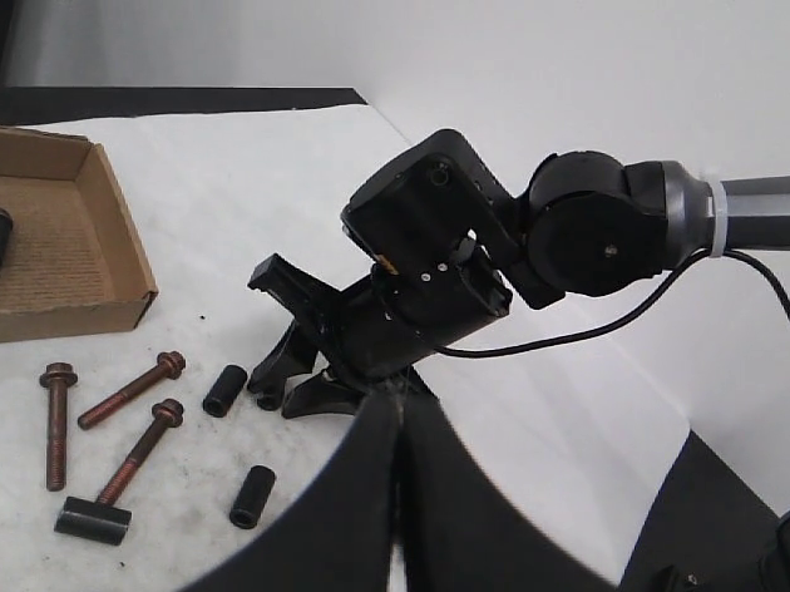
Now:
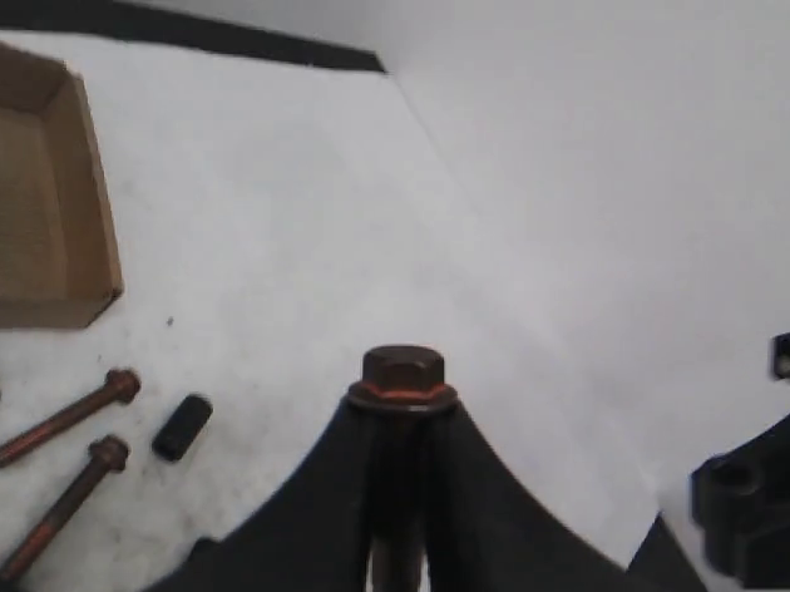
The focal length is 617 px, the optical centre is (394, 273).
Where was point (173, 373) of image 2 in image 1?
[211, 354]
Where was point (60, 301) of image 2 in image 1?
[110, 301]
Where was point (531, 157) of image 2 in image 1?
[501, 140]
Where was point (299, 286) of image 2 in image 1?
hidden
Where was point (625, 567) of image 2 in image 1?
[661, 481]
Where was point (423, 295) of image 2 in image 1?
hidden
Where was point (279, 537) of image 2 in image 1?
on the gripper
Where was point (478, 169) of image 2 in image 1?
hidden
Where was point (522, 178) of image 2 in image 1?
[499, 161]
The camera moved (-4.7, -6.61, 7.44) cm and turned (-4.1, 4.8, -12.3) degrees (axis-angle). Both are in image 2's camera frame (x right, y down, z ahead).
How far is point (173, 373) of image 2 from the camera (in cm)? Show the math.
Same point in image 1: (211, 354)
Lens distortion: small
Without the rotation = (211, 354) rotated by (4.1, -4.8, 12.3) degrees = (146, 264)
Parallax in y = 264 - 373 = -109 px
Pixels from centre = 264 - 273 = -9 px
Depth = (focal length · move down - pixels from centre · move ahead) / parallax = (617 · (-6.61) - (-9) · 7.44) / (-109) = (-4078.37 - (-66.96)) / (-109) = -4011.41 / (-109) = 36.8 cm
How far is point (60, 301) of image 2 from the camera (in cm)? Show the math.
Same point in image 1: (110, 301)
Lens distortion: small
Without the rotation = (110, 301) rotated by (4.1, -4.8, 12.3) degrees = (50, 188)
Parallax in y = 188 - 301 = -113 px
Pixels from centre = 188 - 273 = -85 px
Depth = (focal length · move down - pixels from centre · move ahead) / parallax = (617 · (-6.61) - (-85) · 7.44) / (-113) = (-4078.37 - (-632.4)) / (-113) = -3445.97 / (-113) = 30.5 cm
